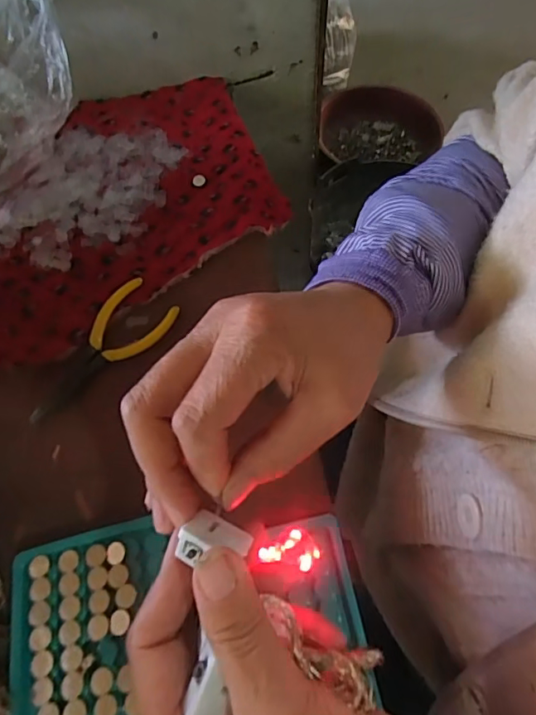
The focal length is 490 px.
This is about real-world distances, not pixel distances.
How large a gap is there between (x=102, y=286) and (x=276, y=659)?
0.291 meters

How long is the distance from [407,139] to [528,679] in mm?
1463

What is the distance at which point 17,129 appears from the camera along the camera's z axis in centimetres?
42.0

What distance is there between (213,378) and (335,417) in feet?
0.188

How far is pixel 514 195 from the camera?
258 mm

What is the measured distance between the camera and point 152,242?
40.9cm

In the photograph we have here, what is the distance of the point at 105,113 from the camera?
0.470 meters

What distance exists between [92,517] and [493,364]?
0.260 metres

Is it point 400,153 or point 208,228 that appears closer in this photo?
point 208,228

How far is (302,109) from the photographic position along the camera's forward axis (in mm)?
548

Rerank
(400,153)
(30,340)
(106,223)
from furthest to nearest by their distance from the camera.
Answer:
1. (400,153)
2. (106,223)
3. (30,340)

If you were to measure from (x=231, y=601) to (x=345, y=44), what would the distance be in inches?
64.91

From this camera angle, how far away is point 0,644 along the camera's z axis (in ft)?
1.004

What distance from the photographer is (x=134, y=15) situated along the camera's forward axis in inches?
16.36

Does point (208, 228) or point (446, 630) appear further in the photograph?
point (208, 228)

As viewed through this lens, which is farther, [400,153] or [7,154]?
[400,153]

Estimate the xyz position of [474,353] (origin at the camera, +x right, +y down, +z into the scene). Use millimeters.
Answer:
(117, -4, 273)

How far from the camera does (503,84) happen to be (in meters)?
0.326

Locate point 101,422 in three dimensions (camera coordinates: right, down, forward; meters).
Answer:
(-0.114, 0.041, 0.359)

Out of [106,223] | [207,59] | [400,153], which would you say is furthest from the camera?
[400,153]

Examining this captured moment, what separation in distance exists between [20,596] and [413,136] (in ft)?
4.984

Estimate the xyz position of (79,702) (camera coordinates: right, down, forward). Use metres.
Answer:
(-0.093, 0.169, 0.284)

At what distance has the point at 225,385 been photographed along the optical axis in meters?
0.193
